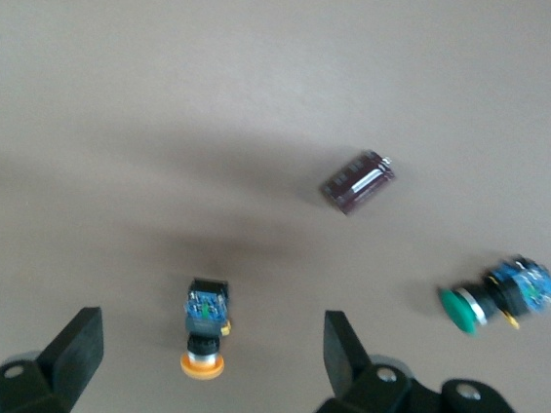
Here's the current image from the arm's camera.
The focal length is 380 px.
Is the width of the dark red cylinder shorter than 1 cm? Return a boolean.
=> False
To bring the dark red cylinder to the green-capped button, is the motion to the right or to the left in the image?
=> right
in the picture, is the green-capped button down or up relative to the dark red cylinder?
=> down
